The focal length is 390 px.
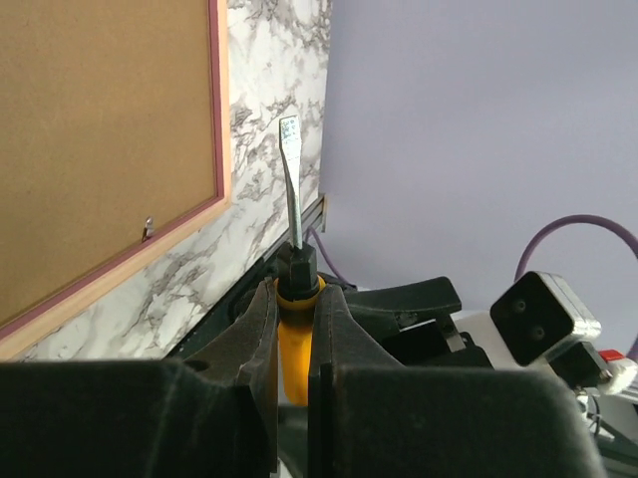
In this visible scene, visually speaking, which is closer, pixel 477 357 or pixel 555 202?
pixel 477 357

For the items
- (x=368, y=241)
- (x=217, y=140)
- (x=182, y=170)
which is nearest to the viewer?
(x=182, y=170)

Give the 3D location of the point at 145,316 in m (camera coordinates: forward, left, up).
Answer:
(0.339, 0.154, -0.063)

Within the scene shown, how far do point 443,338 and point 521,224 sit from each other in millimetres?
595

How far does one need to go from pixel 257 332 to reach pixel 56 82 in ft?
0.66

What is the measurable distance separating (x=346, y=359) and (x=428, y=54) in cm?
68.9

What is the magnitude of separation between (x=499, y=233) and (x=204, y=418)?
0.79 m

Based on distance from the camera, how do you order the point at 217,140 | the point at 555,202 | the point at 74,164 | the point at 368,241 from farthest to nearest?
the point at 368,241, the point at 555,202, the point at 217,140, the point at 74,164

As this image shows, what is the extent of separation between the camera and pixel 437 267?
81.7 cm

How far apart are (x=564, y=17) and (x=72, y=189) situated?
690 mm

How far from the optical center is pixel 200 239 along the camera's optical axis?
1.318ft

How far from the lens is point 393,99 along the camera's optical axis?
2.284ft

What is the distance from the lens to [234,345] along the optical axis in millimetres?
87

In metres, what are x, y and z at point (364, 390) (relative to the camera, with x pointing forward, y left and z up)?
(0.035, -0.004, -0.013)

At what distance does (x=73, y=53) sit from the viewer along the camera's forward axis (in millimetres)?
212

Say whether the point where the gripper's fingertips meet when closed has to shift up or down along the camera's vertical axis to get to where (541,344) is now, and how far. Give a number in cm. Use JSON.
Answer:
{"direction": "down", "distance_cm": 3.5}

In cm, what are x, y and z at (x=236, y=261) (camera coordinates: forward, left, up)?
(49.5, 10.8, -2.2)

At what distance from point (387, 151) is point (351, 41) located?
0.666ft

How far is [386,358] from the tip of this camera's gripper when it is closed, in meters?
0.07

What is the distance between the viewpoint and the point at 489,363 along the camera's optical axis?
0.20 m

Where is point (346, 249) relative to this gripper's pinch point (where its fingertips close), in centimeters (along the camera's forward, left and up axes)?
(71.8, -6.1, 0.6)

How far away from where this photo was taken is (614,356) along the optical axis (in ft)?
0.69

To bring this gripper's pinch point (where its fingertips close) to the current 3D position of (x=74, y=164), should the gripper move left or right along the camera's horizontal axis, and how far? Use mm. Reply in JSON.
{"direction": "left", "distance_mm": 139}

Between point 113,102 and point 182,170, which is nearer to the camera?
point 113,102

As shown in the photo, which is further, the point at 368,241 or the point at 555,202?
the point at 368,241

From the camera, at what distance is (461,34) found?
625 millimetres

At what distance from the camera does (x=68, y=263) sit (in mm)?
238
